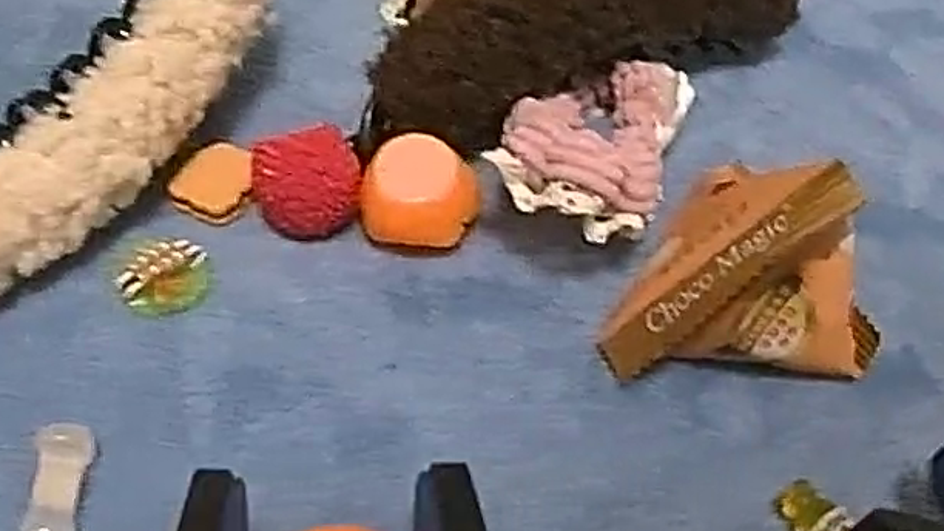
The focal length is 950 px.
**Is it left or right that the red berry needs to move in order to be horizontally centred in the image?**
Right.

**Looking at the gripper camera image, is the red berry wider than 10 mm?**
Yes.

